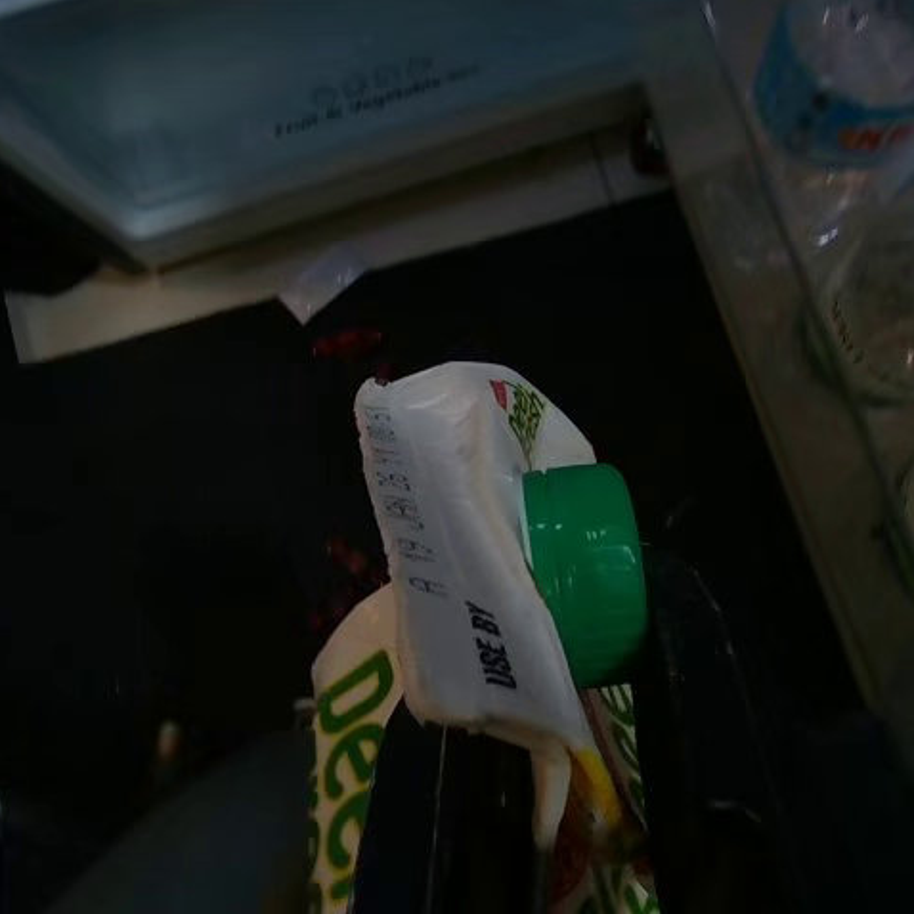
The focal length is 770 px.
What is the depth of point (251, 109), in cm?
56.5
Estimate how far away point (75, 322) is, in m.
0.689
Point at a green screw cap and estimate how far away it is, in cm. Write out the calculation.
Position in the image: (582, 572)
Edge pixels: (575, 467), (602, 684)
Span in pixels = √((602 - 575)² + (684 - 467)²) = 219 px
True span ≈ 2.6 cm
Depth = focal length × true span / span in pixels = 770 × 2.6 / 219 = 9.1 cm
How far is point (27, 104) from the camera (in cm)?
50.1
